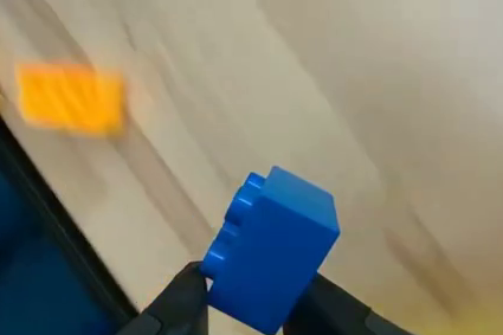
If the arm must approach the blue block at (277, 236) from the side without crossing over the orange block at (69, 95) in the image, should it come from the right or left? right
With a gradient filter shading the upper part of the frame, which of the blue block at (277, 236) or the orange block at (69, 95) receives heavier shading? the orange block
Which way, left or right in the image, would the orange block at (69, 95) be shoved if the blue block at (277, 236) were pushed straight into it? left
